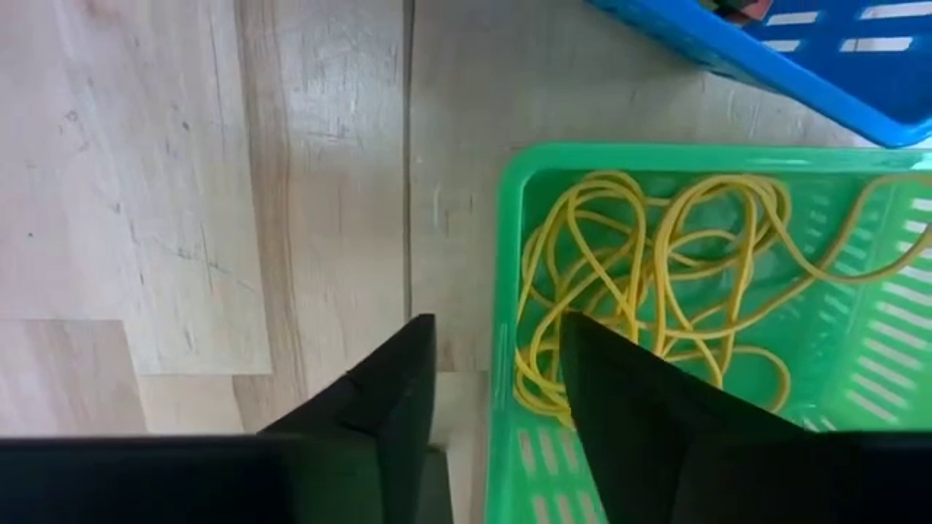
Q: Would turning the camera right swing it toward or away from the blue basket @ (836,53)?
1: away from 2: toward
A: 2
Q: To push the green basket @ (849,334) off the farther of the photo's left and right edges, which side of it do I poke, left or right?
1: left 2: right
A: 2
